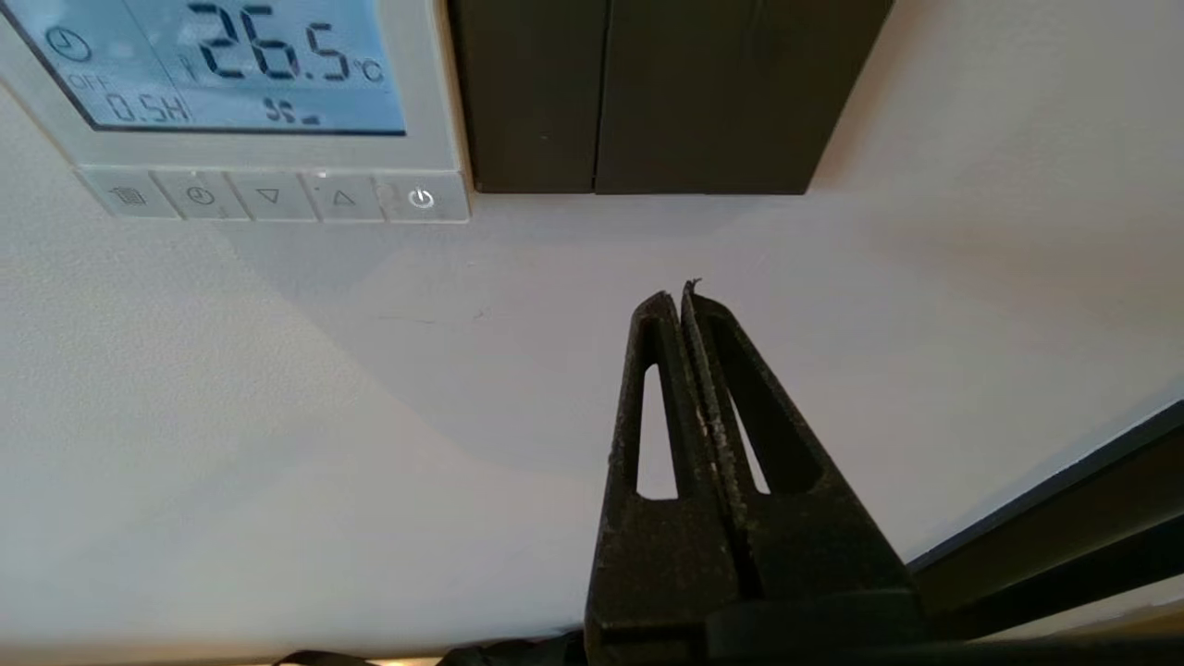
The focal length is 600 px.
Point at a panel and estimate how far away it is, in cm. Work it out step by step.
Location: (435, 92)
Opposite edges: (29, 111), (453, 111)
Size in pixels = 453 - 29 = 424 px
Physical size ~ 8.4 cm
Distance = focal length * physical size / size in pixels = 600 * 8.4 / 424 = 11.9 cm
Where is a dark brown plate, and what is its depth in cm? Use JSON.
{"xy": [648, 92], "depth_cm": 12.5}
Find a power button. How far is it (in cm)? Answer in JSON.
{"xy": [421, 198], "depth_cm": 13.7}
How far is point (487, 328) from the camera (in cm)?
20.6
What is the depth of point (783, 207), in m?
0.168
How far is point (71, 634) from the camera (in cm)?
50.1
